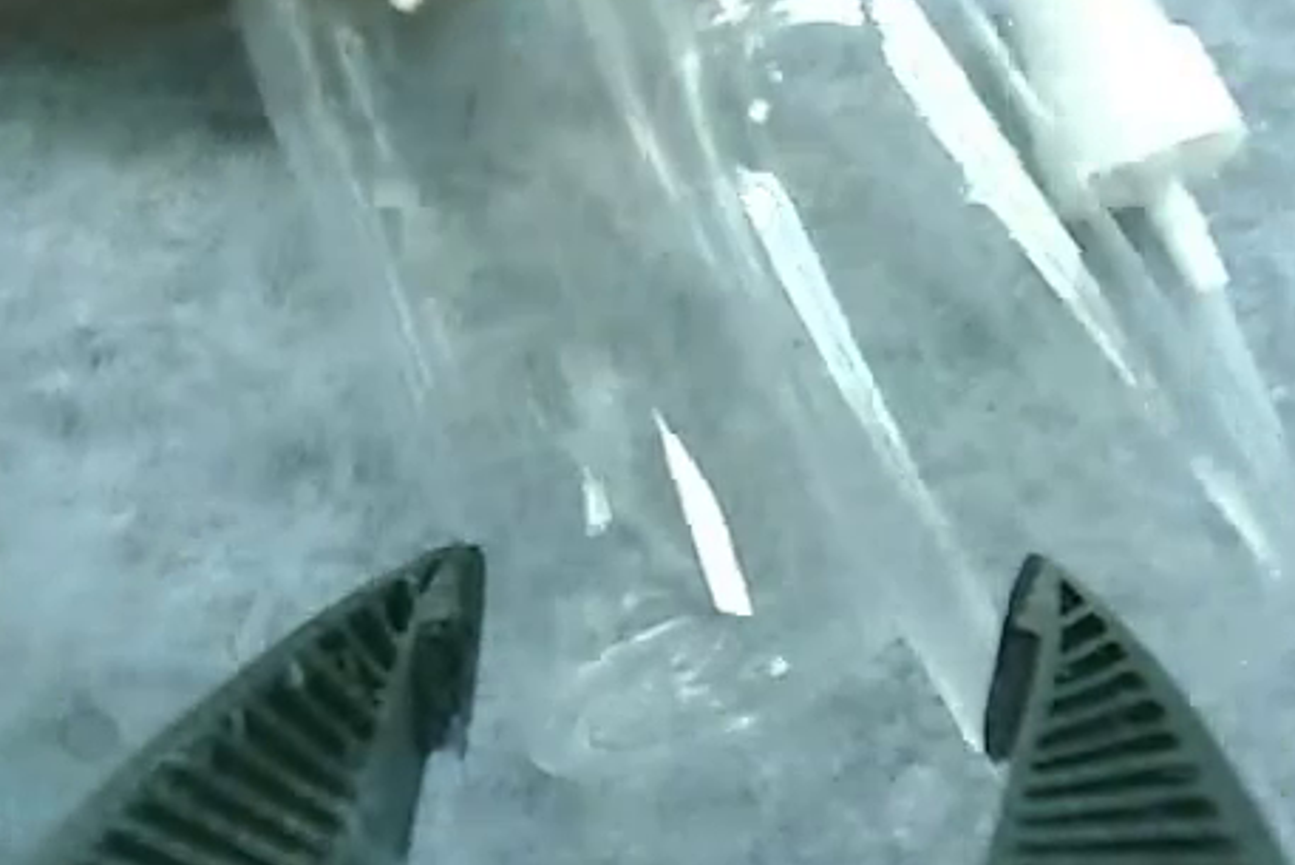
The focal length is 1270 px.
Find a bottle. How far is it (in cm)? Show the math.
Position in the image: (658, 387)
Edge pixels: (353, 272), (704, 114)
Span in pixels = √((704 − 353)² + (272 − 114)²) = 385 px
Physical span ≈ 5.2 cm
Depth = focal length × physical span / span in pixels = 1270 × 5.2 / 385 = 17.2 cm
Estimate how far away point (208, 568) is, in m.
0.149
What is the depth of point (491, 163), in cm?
16.6
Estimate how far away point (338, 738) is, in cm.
10.0
